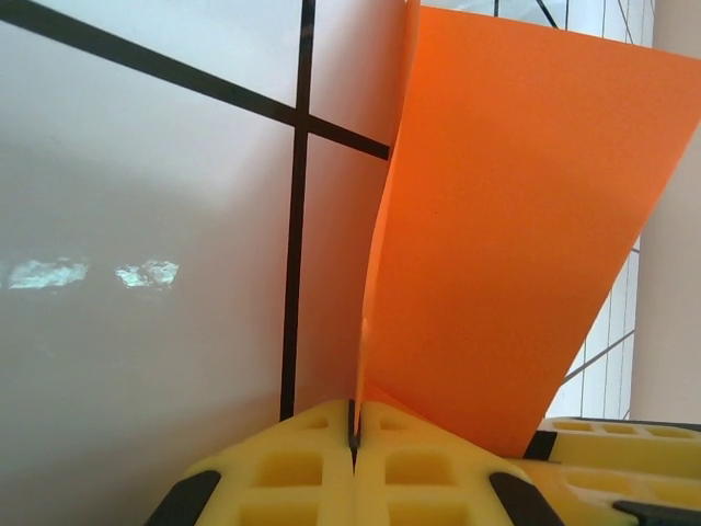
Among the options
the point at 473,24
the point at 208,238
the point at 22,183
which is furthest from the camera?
the point at 473,24

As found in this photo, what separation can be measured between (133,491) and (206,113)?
64 mm

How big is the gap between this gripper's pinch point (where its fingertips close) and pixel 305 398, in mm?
13

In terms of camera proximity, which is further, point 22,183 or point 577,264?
point 577,264

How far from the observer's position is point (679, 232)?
1.777ft

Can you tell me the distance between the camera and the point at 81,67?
0.061 meters

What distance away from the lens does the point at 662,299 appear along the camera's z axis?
549 millimetres

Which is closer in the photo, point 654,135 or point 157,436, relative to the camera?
point 157,436

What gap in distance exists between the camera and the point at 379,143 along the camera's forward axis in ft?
0.378

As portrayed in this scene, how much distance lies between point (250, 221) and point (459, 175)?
0.164ft

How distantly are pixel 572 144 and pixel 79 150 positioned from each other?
9.5 cm

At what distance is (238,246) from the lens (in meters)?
0.083

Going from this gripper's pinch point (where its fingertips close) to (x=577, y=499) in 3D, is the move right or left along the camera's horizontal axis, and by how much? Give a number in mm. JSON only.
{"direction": "right", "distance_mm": 37}

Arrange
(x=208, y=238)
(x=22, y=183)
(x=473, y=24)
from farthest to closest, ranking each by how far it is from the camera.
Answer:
(x=473, y=24) > (x=208, y=238) > (x=22, y=183)

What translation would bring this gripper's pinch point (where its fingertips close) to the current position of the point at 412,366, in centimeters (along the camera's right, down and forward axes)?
(1.5, -0.9, 1.5)

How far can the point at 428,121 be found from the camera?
4.03 inches

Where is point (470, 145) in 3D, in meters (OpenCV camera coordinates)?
(0.028, -0.028, 0.100)

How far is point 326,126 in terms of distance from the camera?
0.327 ft

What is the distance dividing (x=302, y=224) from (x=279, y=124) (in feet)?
0.070

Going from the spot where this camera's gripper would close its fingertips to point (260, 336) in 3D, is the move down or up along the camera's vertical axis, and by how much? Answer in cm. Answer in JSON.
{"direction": "up", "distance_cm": 2.0}

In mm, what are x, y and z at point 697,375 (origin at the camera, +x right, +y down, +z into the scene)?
(429, 135, 528)

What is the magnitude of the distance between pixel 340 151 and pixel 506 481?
0.248 ft

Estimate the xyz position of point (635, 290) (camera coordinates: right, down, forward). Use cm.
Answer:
(36.3, 3.2, 54.2)

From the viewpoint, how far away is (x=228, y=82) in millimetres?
79

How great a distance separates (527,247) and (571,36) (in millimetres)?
47

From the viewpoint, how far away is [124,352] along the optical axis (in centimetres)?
6.7
